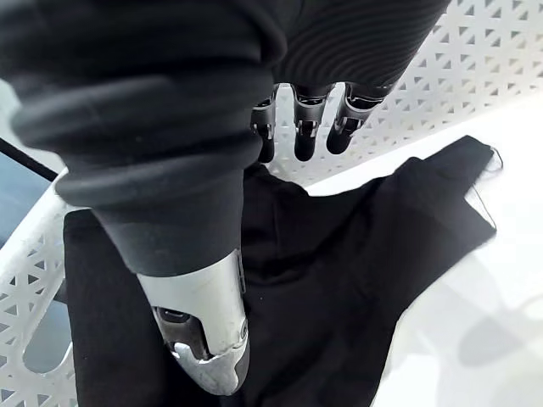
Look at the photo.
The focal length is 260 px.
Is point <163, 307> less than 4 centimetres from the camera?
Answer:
No.
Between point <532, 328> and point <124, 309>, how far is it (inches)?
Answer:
The distance is about 7.7 inches.
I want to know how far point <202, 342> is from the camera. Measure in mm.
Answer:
Point <202, 342> sits about 68 millimetres away.
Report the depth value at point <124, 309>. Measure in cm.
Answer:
Roughly 12.0 centimetres from the viewpoint.
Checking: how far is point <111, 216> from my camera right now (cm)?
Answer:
Roughly 5.6 centimetres from the viewpoint.
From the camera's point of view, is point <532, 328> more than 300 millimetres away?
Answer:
No.
